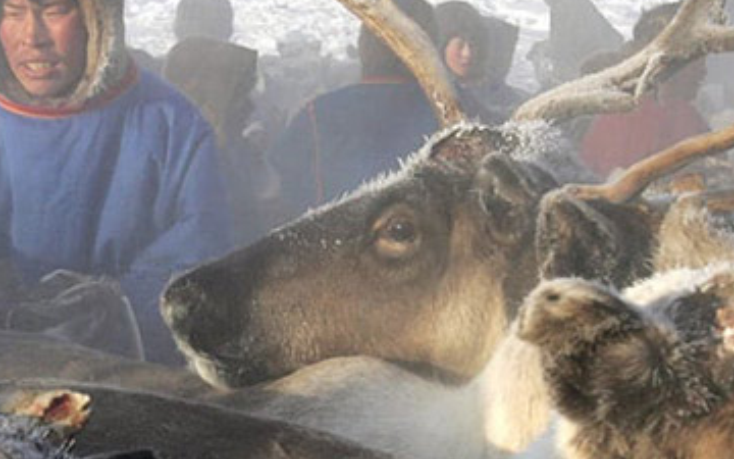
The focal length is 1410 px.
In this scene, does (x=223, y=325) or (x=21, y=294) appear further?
(x=21, y=294)

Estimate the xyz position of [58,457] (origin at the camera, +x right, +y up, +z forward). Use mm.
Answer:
(-430, -318, 1965)

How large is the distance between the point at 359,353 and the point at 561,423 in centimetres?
183

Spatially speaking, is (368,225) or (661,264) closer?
(661,264)

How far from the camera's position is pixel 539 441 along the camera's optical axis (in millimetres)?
2554

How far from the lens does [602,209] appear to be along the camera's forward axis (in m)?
3.63

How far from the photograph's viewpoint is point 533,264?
396cm

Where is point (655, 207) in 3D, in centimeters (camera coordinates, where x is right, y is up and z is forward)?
(74, 6, 371)

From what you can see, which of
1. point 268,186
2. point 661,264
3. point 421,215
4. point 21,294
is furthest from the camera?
point 268,186

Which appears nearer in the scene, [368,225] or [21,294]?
[368,225]

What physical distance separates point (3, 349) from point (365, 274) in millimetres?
1280

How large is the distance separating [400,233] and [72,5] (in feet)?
6.67

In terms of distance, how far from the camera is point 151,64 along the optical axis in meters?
11.1

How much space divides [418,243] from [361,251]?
18 cm

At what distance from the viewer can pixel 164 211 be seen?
18.0ft

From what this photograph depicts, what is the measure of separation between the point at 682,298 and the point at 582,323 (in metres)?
0.25

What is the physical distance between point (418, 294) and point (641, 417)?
192 centimetres

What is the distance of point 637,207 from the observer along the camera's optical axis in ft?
12.1

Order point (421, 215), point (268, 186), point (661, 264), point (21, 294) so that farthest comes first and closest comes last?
point (268, 186) > point (21, 294) > point (421, 215) > point (661, 264)

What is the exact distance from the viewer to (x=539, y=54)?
15.3 meters

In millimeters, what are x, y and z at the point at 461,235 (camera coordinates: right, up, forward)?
(275, -17, 4144)

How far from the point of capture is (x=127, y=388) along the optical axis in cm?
414

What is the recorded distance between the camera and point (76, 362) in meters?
4.54
